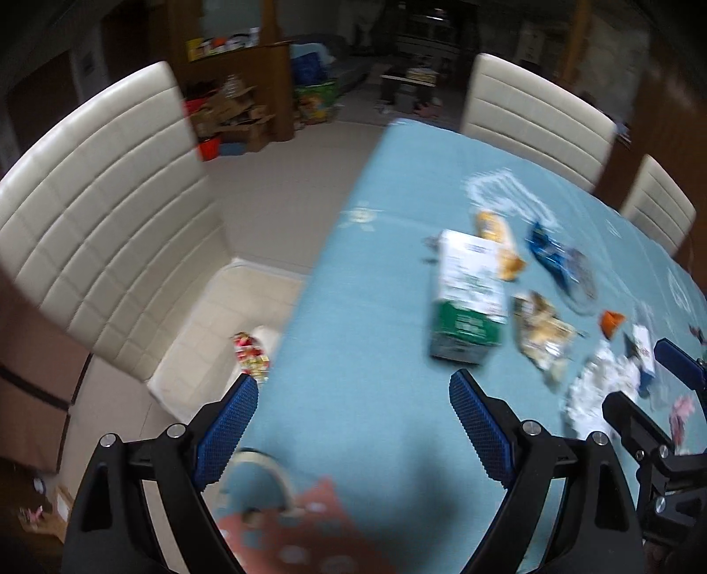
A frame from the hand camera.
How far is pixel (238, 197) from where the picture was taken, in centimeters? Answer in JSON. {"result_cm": 149.5}
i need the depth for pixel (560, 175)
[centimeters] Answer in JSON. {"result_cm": 48.8}
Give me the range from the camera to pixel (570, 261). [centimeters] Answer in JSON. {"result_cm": 23.1}
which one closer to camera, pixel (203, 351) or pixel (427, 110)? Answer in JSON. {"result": "pixel (203, 351)"}
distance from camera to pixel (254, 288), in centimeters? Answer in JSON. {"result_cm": 46.0}
